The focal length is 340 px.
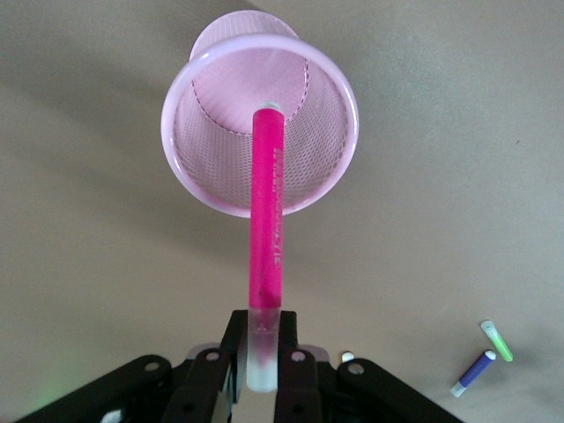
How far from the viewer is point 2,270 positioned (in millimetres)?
302

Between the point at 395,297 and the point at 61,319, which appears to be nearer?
the point at 61,319

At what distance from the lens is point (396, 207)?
32.1cm

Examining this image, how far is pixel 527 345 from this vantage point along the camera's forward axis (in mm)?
555

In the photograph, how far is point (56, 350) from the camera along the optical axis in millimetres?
386

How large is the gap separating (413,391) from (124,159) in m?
0.238

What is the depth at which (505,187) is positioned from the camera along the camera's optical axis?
324mm

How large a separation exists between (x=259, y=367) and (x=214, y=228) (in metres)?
0.178

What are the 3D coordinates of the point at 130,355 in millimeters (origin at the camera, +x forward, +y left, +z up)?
(412, 187, -171)

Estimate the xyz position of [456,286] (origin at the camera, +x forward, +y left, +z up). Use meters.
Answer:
(0.419, -0.213, -0.088)

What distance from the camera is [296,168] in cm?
20.1

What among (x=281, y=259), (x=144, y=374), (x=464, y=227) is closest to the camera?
(x=144, y=374)

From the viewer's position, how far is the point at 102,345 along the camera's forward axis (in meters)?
0.390

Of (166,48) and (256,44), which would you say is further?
(166,48)

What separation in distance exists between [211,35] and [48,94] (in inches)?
4.71

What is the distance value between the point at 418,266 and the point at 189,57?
0.311 m

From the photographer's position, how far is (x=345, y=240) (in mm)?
339

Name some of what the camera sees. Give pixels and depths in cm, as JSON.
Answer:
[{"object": "pink cup", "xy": [189, 150], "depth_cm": 18.1}, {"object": "pink marker", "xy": [269, 229], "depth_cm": 14.7}]
